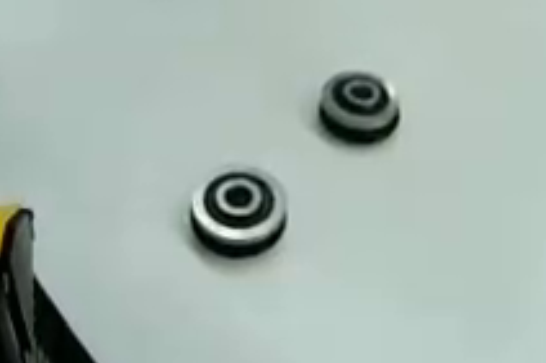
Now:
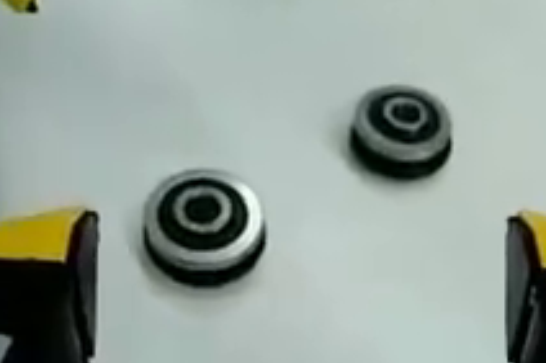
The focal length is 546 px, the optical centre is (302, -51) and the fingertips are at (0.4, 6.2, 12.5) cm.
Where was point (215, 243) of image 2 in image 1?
[249, 223]
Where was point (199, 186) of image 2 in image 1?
[234, 178]
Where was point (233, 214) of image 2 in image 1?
[262, 200]
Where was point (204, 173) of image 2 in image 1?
[234, 167]
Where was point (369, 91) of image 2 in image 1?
[329, 79]
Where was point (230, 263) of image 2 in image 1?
[261, 239]
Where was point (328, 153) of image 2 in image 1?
[303, 129]
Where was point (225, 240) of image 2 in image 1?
[256, 220]
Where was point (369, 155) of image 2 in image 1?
[337, 128]
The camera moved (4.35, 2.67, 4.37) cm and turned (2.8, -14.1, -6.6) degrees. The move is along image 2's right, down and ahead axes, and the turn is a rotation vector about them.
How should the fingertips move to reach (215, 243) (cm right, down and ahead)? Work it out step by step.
Same point in image 1: (249, 223)
Lens distortion: large, but it has little effect on this depth
Without the rotation = (249, 223) rotated by (-2.8, 14.1, 6.6) degrees = (350, 257)
Shift in x = 350 - 215 = 135 px
Pixels from centre = 350 - 302 = 48 px
Depth = (focal length * move right - pixels from centre * move ahead) / shift = (546 * 4.35 - 48 * 4.37) / 135 = (2375.1 - 209.76) / 135 = 2165.34 / 135 = 16.0 cm
Right of the camera: about -2.9 cm
Down from the camera: about 9.7 cm
From the fingertips = (right, down, depth) - fingertips = (-2.9, 9.7, 16.0) - (0.4, 6.2, 12.5) = (-3.3, 3.5, 3.5) cm
Between the fingers? no
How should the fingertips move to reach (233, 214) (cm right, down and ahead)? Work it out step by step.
Same point in image 1: (262, 200)
Lens distortion: large, but it has little effect on this depth
Without the rotation = (262, 200) rotated by (-2.8, 14.1, 6.6) degrees = (366, 236)
Shift in x = 366 - 233 = 133 px
Pixels from centre = 366 - 302 = 64 px
Depth = (focal length * move right - pixels from centre * move ahead) / shift = (546 * 4.35 - 64 * 4.37) / 133 = (2375.1 - 279.68) / 133 = 2095.42 / 133 = 15.8 cm
Right of the camera: about -2.2 cm
Down from the camera: about 8.4 cm
From the fingertips = (right, down, depth) - fingertips = (-2.2, 8.4, 15.8) - (0.4, 6.2, 12.5) = (-2.6, 2.2, 3.3) cm
Between the fingers? no
